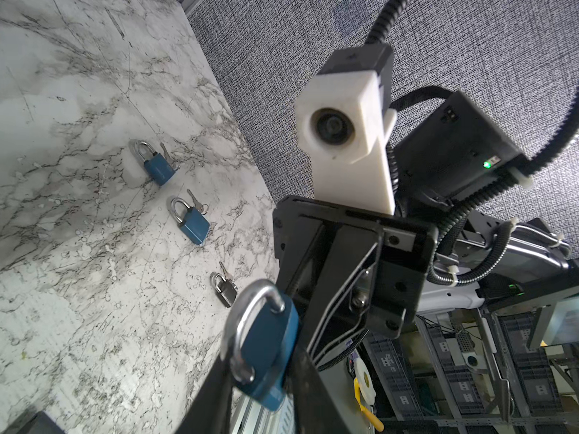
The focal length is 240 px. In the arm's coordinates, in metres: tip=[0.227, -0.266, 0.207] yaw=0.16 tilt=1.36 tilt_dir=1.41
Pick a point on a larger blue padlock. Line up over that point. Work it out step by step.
Larger blue padlock: at (269, 342)
Going straight down, the gripper lands at: (33, 407)
Error right in the picture ≈ -0.005 m, ignoring height (the point only appears right of the landing spot because of the viewpoint)
Error up in the picture ≈ 0.004 m
Picture right, in the arm's axes = (cos(yaw), sin(yaw)) = (cos(0.16), sin(0.16)) = (0.987, 0.159)
Picture up, in the arm's axes = (-sin(yaw), cos(yaw)) = (-0.159, 0.987)
Move = error right × picture right + error up × picture up = -0.005 × (0.987, 0.159) + 0.004 × (-0.159, 0.987) = (-0.006, 0.003) m
Goal = tip + move = (0.227, -0.266) + (-0.006, 0.003) = (0.221, -0.263) m
Distance to move = √((-0.006)² + 0.003²) = 0.007 m
Already lined up (within 0.02 m)? 0.007 < 0.02, so yes
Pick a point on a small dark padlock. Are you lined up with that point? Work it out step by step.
Small dark padlock: at (226, 289)
Going straight down, the gripper lands at: (33, 407)
Error right in the picture ≈ 0.178 m
Error up in the picture ≈ 0.155 m
Picture right, in the arm's axes = (cos(yaw), sin(yaw)) = (cos(0.16), sin(0.16)) = (0.987, 0.159)
Picture up, in the arm's axes = (-sin(yaw), cos(yaw)) = (-0.159, 0.987)
Move = error right × picture right + error up × picture up = 0.178 × (0.987, 0.159) + 0.155 × (-0.159, 0.987) = (0.151, 0.181) m
Goal = tip + move = (0.227, -0.266) + (0.151, 0.181) = (0.378, -0.085) m
Distance to move = √(0.151² + 0.181²) = 0.236 m
Lined up (within 0.02 m)? 0.236 ≥ 0.02, so no
